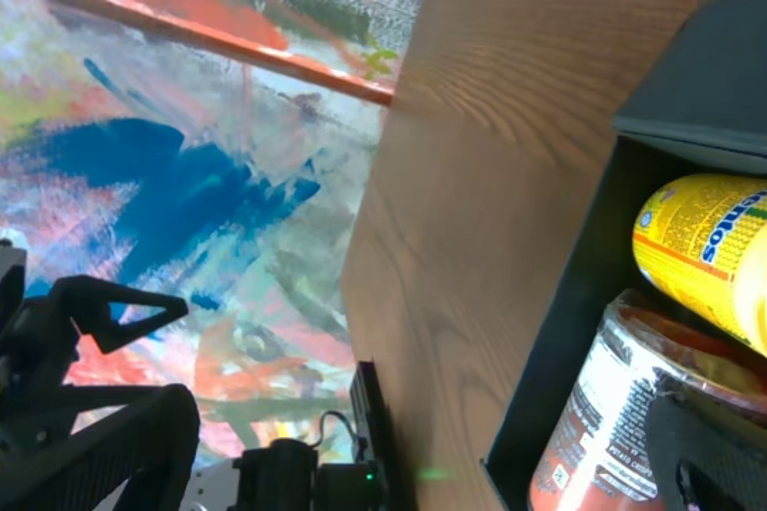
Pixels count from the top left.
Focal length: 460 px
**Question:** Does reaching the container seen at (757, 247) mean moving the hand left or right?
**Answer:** Right

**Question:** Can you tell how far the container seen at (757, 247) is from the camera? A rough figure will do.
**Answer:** Approximately 13 centimeters

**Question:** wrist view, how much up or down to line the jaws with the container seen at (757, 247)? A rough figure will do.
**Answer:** Up 2 centimeters

